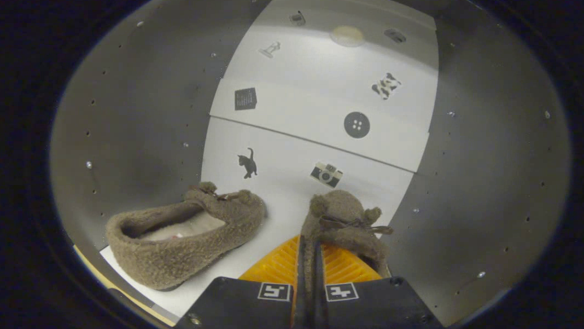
farther from viewpoint point (x=439, y=145) vs the black cat at (x=248, y=163): black cat at (x=248, y=163)
more remote of the cabinet floor at (x=281, y=207) and the round button at (x=356, y=125): cabinet floor
extra camera distance point (x=389, y=185) compared to point (x=454, y=163) (m): 0.096
